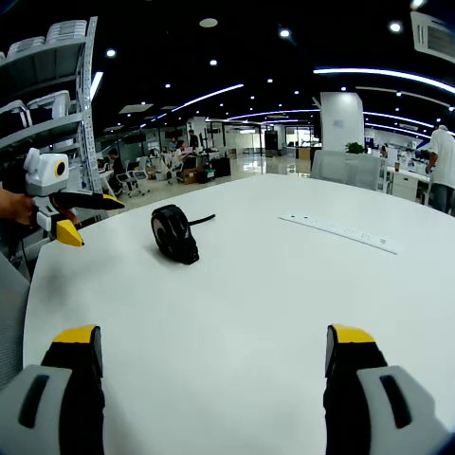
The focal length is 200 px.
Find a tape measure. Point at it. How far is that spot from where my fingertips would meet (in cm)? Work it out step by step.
Where the fingertips would meet: pixel (222, 326), depth ≈ 12.5 cm
Tape measure: pixel (172, 232), depth ≈ 31.6 cm
Ahead = object depth − fingertip depth = 31.6 − 12.5 = 19.1 cm
Right of the fingertips ≈ -7.4 cm
Down from the fingertips ≈ -6.5 cm
Straight-line distance = √(ahead² + right² + down²) = √(19.1² + (-7.4)² + (-6.5)²) = 21.5 cm
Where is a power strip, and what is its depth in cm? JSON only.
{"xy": [337, 232], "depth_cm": 37.8}
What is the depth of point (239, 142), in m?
5.656
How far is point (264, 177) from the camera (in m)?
0.990
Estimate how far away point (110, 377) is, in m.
0.141
